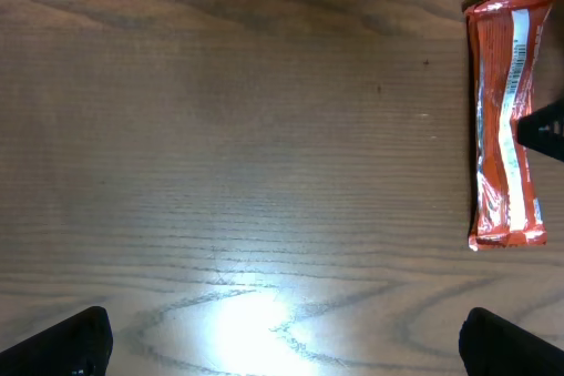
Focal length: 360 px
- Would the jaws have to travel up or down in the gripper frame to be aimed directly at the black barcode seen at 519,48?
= up
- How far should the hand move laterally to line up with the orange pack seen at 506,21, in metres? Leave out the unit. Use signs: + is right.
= +0.156
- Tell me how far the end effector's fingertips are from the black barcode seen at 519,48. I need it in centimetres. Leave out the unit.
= 27.2
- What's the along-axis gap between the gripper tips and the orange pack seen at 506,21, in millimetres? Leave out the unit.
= 209
